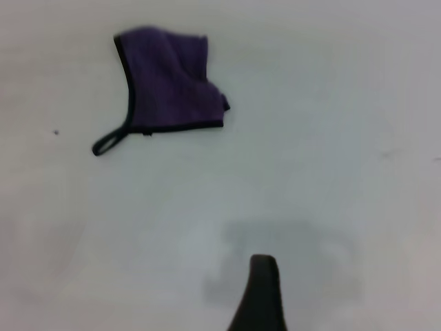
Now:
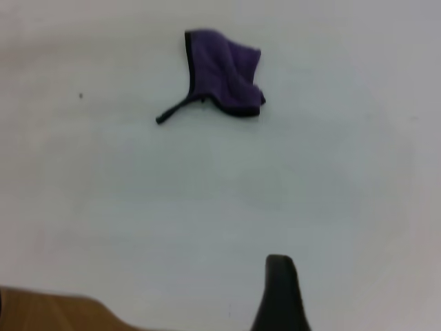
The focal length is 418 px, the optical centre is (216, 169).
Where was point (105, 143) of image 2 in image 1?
[86, 193]
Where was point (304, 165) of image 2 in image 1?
[308, 218]
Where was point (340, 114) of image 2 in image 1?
[353, 152]
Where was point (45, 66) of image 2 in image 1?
[10, 90]
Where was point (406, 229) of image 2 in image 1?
[413, 295]
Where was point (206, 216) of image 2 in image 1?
[199, 281]
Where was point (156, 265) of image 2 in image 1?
out of view
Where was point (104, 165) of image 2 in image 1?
[86, 219]
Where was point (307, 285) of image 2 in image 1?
out of view
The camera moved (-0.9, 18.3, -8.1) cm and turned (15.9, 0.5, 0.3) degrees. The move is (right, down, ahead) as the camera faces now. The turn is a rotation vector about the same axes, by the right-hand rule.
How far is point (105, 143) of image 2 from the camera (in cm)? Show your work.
In image 1: (86, 193)
Lens distortion: small
Corrected for the turn = (86, 193) rotated by (-15.9, -0.5, -0.3) degrees = (75, 315)
Shift in y = 315 - 143 = 172 px
Pixels from centre = 315 - 169 = 146 px
Depth = (focal length * move down - pixels from centre * move ahead) / shift = (418 * 18.3 - 146 * (-8.1)) / 172 = (7649.4 - (-1182.6)) / 172 = 8832 / 172 = 51.3 cm
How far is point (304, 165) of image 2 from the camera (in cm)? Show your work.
In image 1: (308, 218)
Lens distortion: small
Corrected for the turn = (308, 218) rotated by (-15.9, -0.5, -0.3) degrees = (312, 342)
Shift in y = 342 - 165 = 177 px
Pixels from centre = 342 - 169 = 173 px
Depth = (focal length * move down - pixels from centre * move ahead) / shift = (418 * 18.3 - 173 * (-8.1)) / 177 = (7649.4 - (-1401.3)) / 177 = 9050.7 / 177 = 51.1 cm
